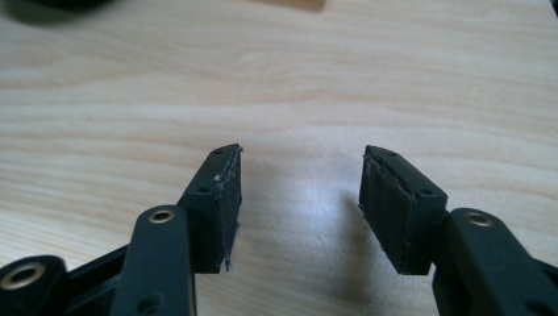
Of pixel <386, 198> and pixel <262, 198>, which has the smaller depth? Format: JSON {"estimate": "pixel <386, 198>"}
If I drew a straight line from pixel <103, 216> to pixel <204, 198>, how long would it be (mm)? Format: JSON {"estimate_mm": 69}
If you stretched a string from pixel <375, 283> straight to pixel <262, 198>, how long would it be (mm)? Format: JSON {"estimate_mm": 53}
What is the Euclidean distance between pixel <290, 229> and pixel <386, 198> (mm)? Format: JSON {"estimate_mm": 43}
